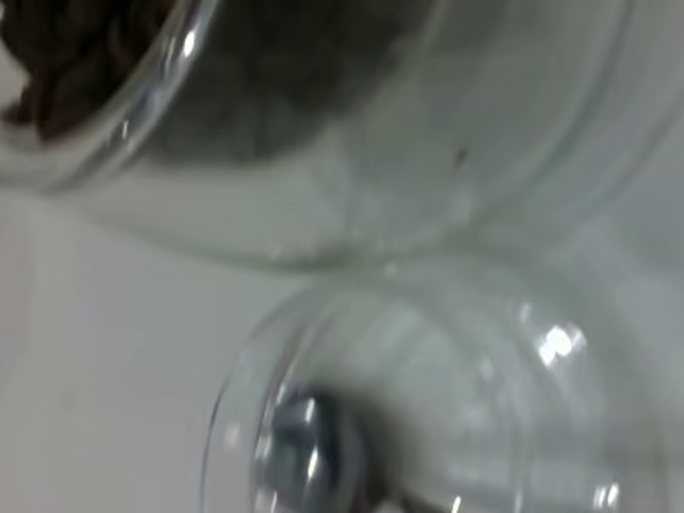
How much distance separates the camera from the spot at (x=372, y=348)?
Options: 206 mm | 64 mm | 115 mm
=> 206 mm
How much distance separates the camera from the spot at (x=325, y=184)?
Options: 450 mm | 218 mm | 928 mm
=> 218 mm
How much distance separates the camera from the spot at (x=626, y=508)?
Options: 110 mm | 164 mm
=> 164 mm
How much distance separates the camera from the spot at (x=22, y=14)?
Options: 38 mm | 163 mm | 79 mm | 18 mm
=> 163 mm
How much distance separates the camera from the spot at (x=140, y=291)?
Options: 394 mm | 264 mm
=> 264 mm
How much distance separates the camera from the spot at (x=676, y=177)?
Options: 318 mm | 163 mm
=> 163 mm
